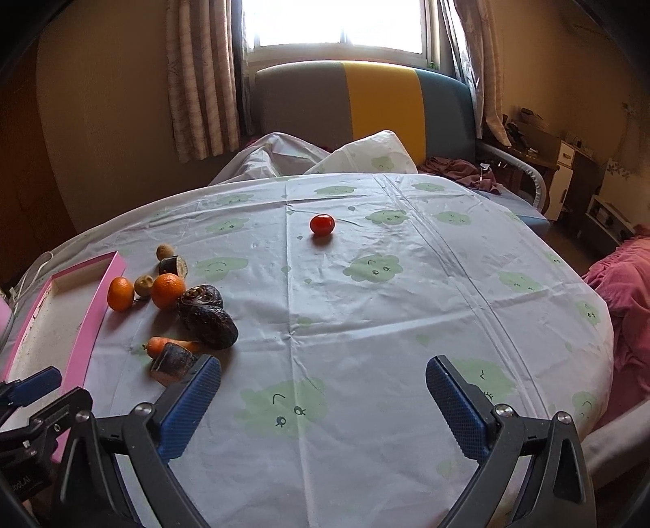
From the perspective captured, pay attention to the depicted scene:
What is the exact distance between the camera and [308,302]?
231 mm

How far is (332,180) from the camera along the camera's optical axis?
453 millimetres

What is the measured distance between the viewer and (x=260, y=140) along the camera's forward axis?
2.326 feet

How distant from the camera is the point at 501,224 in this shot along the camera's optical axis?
33.9cm

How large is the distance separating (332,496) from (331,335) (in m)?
0.126

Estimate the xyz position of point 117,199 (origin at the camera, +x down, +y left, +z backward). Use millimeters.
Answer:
(-506, 1233, -1054)

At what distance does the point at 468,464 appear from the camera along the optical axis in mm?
112

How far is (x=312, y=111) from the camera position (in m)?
0.858

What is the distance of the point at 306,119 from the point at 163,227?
80.3 cm

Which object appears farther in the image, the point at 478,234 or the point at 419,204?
the point at 419,204

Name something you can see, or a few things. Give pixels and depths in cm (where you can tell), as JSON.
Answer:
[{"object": "small cabinet", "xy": [564, 178]}, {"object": "curtained window", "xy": [336, 24]}, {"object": "striped sofa", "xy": [365, 101], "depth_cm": 86.8}, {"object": "round table", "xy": [365, 325], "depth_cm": 20.9}]

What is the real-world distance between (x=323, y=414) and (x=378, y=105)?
1168 millimetres

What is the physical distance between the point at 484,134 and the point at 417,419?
1.524 metres

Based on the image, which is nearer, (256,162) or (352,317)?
(352,317)

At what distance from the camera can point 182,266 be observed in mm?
262

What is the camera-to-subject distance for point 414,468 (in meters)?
0.118

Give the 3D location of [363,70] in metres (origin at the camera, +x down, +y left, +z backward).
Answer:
(-0.941, -0.178, -0.790)

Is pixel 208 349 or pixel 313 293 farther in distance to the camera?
pixel 313 293
